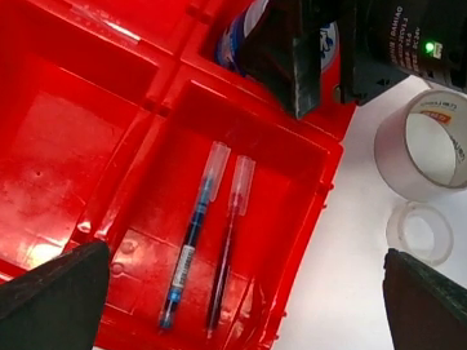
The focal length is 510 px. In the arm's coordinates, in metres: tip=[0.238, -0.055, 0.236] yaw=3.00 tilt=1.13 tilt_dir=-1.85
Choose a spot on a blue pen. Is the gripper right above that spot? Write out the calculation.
Blue pen: at (188, 255)
Going straight down, the gripper lands at: (172, 293)
Offset right in the image ~ 0.010 m
Offset up in the image ~ 0.027 m
Image right, in the arm's axes = (cos(yaw), sin(yaw)) = (cos(3.00), sin(3.00)) = (-0.990, 0.141)
Image up, in the arm's axes = (-sin(yaw), cos(yaw)) = (-0.141, -0.990)
Move = offset right * image right + offset up * image up = 0.010 * (-0.990, 0.141) + 0.027 * (-0.141, -0.990) = (-0.014, -0.025) m
Goal = tip + move = (0.238, -0.055) + (-0.014, -0.025) = (0.224, -0.080) m
Length of the move = sqrt((-0.014)**2 + (-0.025)**2) = 0.029 m
Lined up (within 0.02 m)? 0.029 >= 0.02, so no
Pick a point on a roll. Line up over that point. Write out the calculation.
Roll: at (241, 31)
Going straight down, the gripper lands at: (172, 293)
Offset right in the image ~ 0.029 m
Offset up in the image ~ 0.162 m
Image right, in the arm's axes = (cos(yaw), sin(yaw)) = (cos(3.00), sin(3.00)) = (-0.990, 0.141)
Image up, in the arm's axes = (-sin(yaw), cos(yaw)) = (-0.141, -0.990)
Move = offset right * image right + offset up * image up = 0.029 * (-0.990, 0.141) + 0.162 * (-0.141, -0.990) = (-0.052, -0.156) m
Goal = tip + move = (0.238, -0.055) + (-0.052, -0.156) = (0.186, -0.211) m
Length of the move = sqrt((-0.052)**2 + (-0.156)**2) = 0.164 m
Lined up before moving (within 0.02 m)? 0.164 >= 0.02, so no
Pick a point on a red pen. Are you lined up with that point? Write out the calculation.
Red pen: at (228, 248)
Going straight down, the gripper lands at: (172, 293)
Offset right in the image ~ 0.040 m
Offset up in the image ~ 0.033 m
Image right, in the arm's axes = (cos(yaw), sin(yaw)) = (cos(3.00), sin(3.00)) = (-0.990, 0.141)
Image up, in the arm's axes = (-sin(yaw), cos(yaw)) = (-0.141, -0.990)
Move = offset right * image right + offset up * image up = 0.040 * (-0.990, 0.141) + 0.033 * (-0.141, -0.990) = (-0.044, -0.027) m
Goal = tip + move = (0.238, -0.055) + (-0.044, -0.027) = (0.194, -0.082) m
Length of the move = sqrt((-0.044)**2 + (-0.027)**2) = 0.052 m
Lined up (within 0.02 m)? 0.052 >= 0.02, so no
